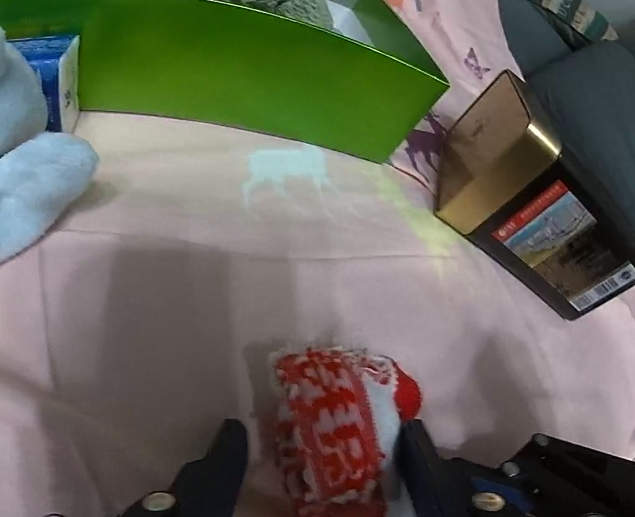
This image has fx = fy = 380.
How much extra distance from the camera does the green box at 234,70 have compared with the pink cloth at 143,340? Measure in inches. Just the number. 1.9
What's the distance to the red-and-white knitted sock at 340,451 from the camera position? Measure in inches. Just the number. 3.6
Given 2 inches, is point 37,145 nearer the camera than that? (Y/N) N
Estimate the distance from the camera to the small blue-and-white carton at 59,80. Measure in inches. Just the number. 4.7
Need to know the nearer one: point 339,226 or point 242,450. point 242,450
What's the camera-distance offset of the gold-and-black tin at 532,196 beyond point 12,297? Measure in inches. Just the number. 3.6
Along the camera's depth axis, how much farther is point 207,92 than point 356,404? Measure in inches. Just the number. 3.1
